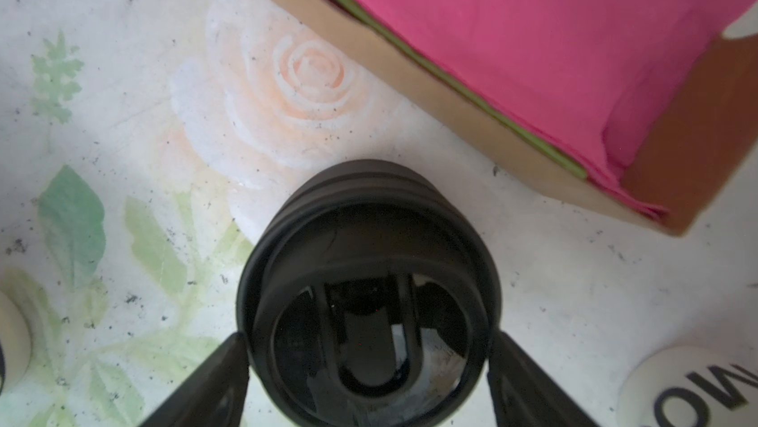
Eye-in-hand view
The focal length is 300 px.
In the direction the fingers point, how far is the cardboard box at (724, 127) ahead of the jaws (cm)? Digits only. -> 1.2
How much reach is still needed along the approach axis to get level with the white paper cup at (685, 389) (cm)? Digits only. -> 1.1
Homework: in the wrist camera image, how far above or below the gripper axis is the white paper cup at (685, 389) (cm)? Digits only. Count up as positive. -> -4.0
am i left of the white paper cup at (685, 389)
Write 1 for yes and 0 for no. -> 1
Calculate the tool-frame translation, excluding approach, that aligns the gripper with the cardboard box. I need it in cm. Digits only. Use signs: + is right and up. -> [9.1, 6.3]
